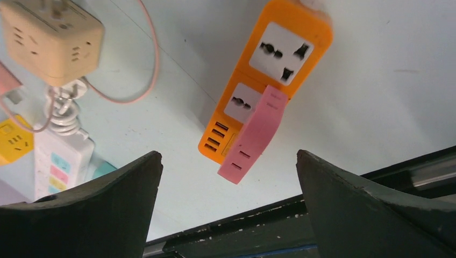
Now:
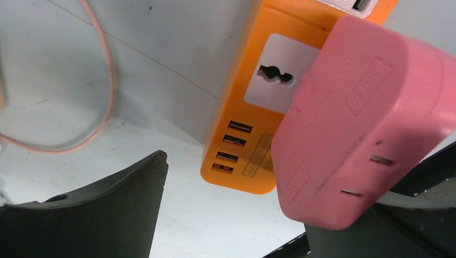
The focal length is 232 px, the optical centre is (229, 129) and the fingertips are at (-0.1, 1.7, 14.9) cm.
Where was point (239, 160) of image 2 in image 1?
[220, 145]
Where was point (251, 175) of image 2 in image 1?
[225, 155]
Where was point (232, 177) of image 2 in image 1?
[215, 154]
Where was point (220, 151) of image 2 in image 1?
[210, 137]
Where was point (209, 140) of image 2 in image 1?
[205, 128]
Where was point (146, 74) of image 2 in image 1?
[176, 74]
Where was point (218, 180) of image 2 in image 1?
[207, 154]
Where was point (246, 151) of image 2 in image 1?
[224, 140]
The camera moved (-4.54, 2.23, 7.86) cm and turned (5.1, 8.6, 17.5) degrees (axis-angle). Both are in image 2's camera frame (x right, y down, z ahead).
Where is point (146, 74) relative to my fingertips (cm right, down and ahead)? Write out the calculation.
In image 1: (176, 74)
Lens distortion: small
With the camera's turn undone = (176, 74) rotated by (-5.1, -8.6, -17.5) degrees = (128, 117)
Parallax in y = 117 - 74 = 43 px
Pixels from centre = 117 - 129 = -12 px
Depth = (focal length · move down - pixels from centre · move ahead) / parallax = (232 · 2.23 - (-12) · 7.86) / 43 = (517.36 - (-94.32)) / 43 = 611.68 / 43 = 14.2 cm
Right of the camera = (x - centre x) · depth / focal length = (146 - 229) · 14.2 / 232 = -5.1 cm
Down from the camera = (y - centre y) · depth / focal length = (74 - 129) · 14.2 / 232 = -3.4 cm
From the fingertips = (right, down, depth) - fingertips = (-5.1, -3.4, 14.2) - (-0.1, 1.7, 14.9) = (-5.0, -5.1, -0.7) cm
Between the fingers? no
